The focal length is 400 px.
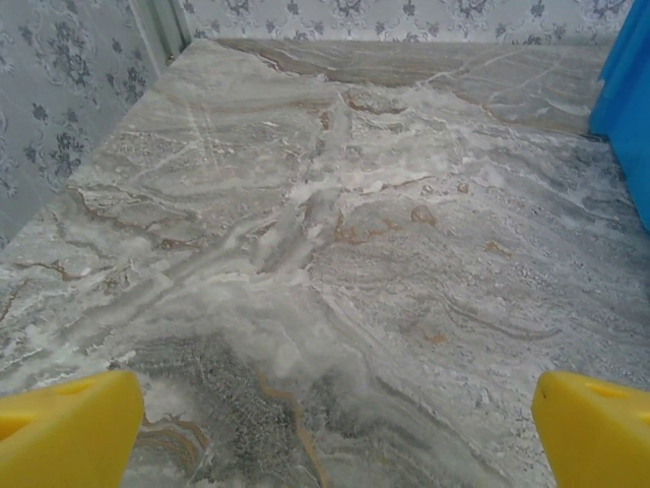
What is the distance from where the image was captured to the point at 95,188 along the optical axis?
0.848 feet

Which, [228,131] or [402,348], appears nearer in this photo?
[402,348]

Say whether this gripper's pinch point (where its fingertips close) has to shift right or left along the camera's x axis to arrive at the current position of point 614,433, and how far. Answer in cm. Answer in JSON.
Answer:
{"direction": "right", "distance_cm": 4.7}

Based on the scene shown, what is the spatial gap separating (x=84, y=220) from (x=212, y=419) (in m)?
0.155

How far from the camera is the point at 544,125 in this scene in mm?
271

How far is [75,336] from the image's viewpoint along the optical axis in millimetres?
188

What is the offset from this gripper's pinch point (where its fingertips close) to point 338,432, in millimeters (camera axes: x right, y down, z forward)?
(2, 37, 60)

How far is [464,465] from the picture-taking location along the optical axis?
14.3 centimetres

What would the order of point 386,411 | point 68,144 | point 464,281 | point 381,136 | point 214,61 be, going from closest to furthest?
point 386,411 → point 464,281 → point 381,136 → point 68,144 → point 214,61

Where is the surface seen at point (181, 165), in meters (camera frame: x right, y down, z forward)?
(-0.100, -0.053, 0.268)

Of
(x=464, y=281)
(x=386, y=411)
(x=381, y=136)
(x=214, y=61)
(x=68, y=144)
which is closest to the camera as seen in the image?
(x=386, y=411)

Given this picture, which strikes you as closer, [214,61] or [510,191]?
[510,191]

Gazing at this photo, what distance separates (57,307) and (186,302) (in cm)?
6.7

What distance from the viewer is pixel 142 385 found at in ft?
0.558

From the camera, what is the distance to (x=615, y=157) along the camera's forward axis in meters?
0.246

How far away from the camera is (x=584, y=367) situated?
16.3cm

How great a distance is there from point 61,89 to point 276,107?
180mm

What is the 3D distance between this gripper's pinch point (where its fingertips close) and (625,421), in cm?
5.5

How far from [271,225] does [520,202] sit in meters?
0.142

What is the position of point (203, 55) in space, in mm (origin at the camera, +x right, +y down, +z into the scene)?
(-120, -179, 375)

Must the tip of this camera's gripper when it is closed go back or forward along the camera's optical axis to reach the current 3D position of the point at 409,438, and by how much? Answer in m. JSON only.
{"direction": "forward", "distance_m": 0.057}

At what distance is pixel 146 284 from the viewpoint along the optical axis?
0.673 feet

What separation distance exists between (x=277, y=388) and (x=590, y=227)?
181 millimetres

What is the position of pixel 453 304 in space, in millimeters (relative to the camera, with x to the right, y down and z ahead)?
(58, 28, 186)

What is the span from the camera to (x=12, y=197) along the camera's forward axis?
0.290 m

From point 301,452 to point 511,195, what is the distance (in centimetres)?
17.7

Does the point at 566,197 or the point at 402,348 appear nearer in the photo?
the point at 402,348
